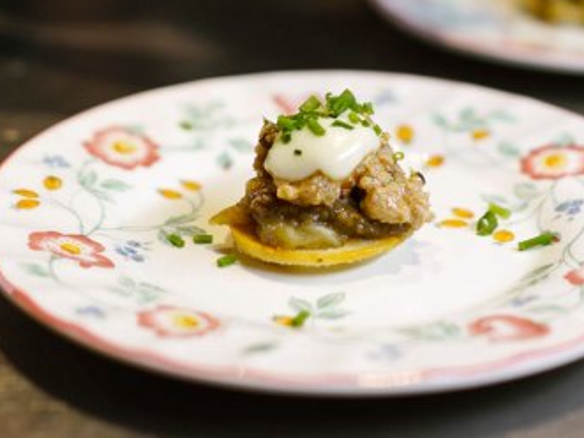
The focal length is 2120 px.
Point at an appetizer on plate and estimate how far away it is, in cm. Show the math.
Location: (325, 189)
Edges: (214, 223), (417, 172)
Apparent span = √((417 − 214)² + (223 − 172)²) = 209 px
Actual span ≈ 5.5 cm
Depth = focal length × actual span / apparent span = 2120 × 5.5 / 209 = 55.8 cm
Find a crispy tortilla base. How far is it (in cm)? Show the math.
Location: (311, 255)
Edges: (235, 246), (403, 241)
Apparent span = √((403 − 235)² + (246 − 241)²) = 168 px
Actual span ≈ 4.4 cm
Depth = focal length × actual span / apparent span = 2120 × 4.4 / 168 = 55.5 cm
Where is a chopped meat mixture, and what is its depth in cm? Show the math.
Location: (334, 202)
Edges: (240, 203), (427, 202)
Apparent span = √((427 − 240)² + (203 − 202)²) = 187 px
Actual span ≈ 4.9 cm
Depth = focal length × actual span / apparent span = 2120 × 4.9 / 187 = 55.6 cm
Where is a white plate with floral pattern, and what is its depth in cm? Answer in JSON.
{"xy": [360, 315], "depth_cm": 52.8}
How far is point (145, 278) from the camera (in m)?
0.540
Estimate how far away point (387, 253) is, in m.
0.559
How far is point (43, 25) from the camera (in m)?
0.744
